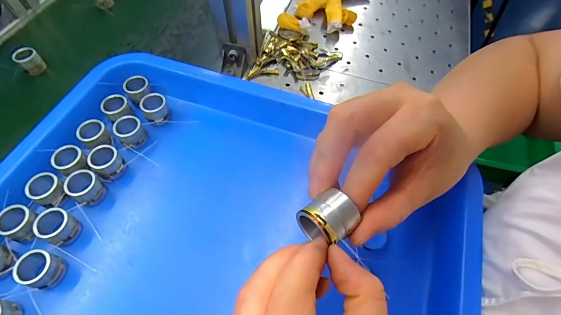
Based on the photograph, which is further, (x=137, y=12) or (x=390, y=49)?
(x=137, y=12)

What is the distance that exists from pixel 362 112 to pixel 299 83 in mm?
221

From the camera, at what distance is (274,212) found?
28.3cm

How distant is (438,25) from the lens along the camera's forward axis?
1.440ft

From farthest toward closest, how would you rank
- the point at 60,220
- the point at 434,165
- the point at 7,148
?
the point at 7,148 → the point at 60,220 → the point at 434,165

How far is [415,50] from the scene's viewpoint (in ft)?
1.342

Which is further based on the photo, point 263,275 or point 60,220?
point 60,220

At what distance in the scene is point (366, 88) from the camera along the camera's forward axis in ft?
1.224

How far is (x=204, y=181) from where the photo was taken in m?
0.297

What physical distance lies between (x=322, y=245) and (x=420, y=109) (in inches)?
3.29

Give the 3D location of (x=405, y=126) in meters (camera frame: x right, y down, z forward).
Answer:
(0.062, -0.016, 0.157)

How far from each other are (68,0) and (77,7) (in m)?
0.023

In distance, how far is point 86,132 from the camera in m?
0.297

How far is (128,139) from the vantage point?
0.982 ft

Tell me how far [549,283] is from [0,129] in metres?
0.500

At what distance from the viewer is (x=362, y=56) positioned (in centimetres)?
39.8

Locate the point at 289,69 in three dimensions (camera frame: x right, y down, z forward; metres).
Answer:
(0.011, -0.104, 0.376)

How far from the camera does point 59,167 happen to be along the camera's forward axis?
0.277 m

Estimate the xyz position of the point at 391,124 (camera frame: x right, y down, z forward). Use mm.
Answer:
(56, -16, 160)

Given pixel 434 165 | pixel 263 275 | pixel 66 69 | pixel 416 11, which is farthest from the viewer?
pixel 416 11

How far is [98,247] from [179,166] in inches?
3.73

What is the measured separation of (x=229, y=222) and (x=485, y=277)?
19.7 cm

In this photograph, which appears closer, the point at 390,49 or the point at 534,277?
the point at 534,277
